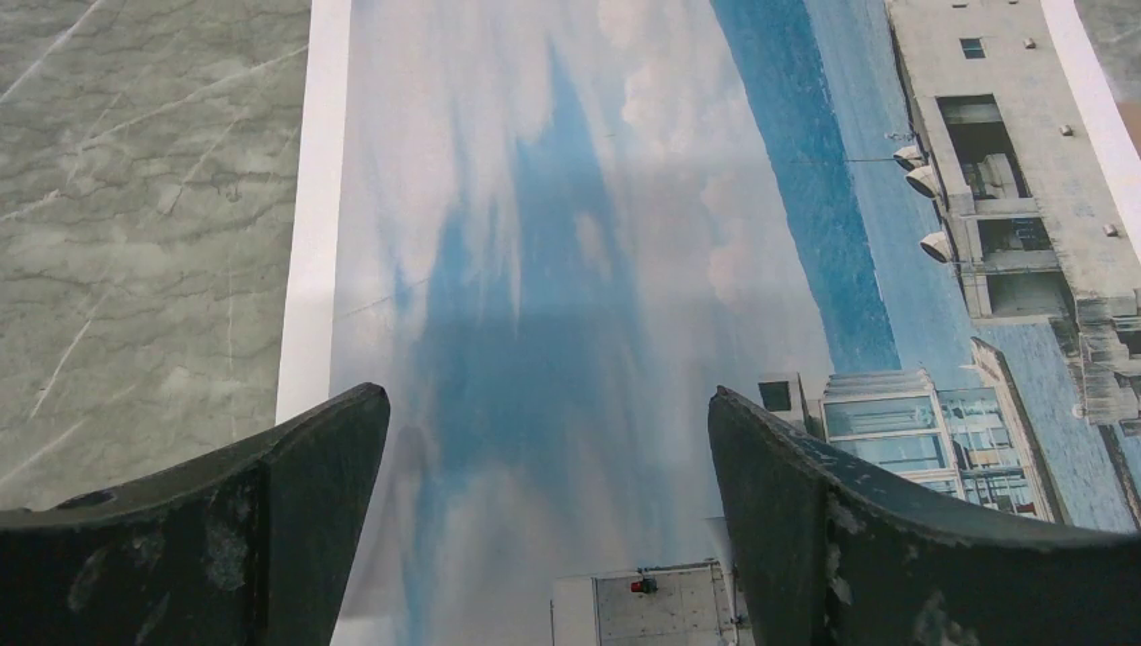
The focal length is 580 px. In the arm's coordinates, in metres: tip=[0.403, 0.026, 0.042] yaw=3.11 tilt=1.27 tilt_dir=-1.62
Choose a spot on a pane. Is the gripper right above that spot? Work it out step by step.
Pane: pixel (881, 416)
Going straight down, the gripper lands at: (544, 416)
Gap right in the image ≈ 0.103 m
Gap up in the image ≈ 0.002 m
Image right, in the arm's axes = (cos(yaw), sin(yaw)) = (cos(3.11), sin(3.11)) = (-1.000, 0.032)
Image up, in the arm's axes = (-sin(yaw), cos(yaw)) = (-0.032, -1.000)
Move = gap right × image right + gap up × image up = 0.103 × (-1.000, 0.032) + 0.002 × (-0.032, -1.000) = (-0.103, 0.001) m
Goal = tip + move = (0.403, 0.026) + (-0.103, 0.001) = (0.300, 0.027) m
Distance to move = √((-0.103)² + 0.001²) = 0.103 m
Lined up (within 0.02 m)? 0.103 ≥ 0.02, so no
